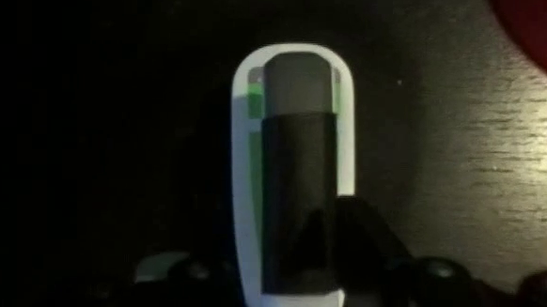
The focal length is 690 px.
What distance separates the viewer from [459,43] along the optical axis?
0.847 feet

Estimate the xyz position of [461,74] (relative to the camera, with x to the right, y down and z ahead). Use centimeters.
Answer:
(6.4, -2.8, 25.6)

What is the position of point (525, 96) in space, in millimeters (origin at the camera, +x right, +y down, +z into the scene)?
(85, -20, 255)

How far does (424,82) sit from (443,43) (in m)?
0.016

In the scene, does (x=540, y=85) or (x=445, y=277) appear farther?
(x=540, y=85)

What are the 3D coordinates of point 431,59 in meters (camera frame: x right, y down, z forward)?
(0.054, -0.033, 0.257)

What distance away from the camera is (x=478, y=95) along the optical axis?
255 mm

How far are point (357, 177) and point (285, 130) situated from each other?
0.074 metres

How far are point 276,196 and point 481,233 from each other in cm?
9.6

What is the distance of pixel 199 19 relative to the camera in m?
0.256

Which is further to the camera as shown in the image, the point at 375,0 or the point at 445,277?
the point at 375,0

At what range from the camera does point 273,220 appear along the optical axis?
17.8 centimetres

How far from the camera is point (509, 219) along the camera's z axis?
0.247 metres

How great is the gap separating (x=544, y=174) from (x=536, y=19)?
0.180 feet

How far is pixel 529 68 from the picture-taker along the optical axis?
25.7 centimetres

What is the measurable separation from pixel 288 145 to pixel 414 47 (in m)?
0.098

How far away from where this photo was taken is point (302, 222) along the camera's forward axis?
17.5 centimetres

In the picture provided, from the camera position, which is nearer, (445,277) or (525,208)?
(445,277)

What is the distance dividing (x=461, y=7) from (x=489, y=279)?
0.095m

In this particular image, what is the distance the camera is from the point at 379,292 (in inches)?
5.39

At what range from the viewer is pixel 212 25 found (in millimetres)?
256
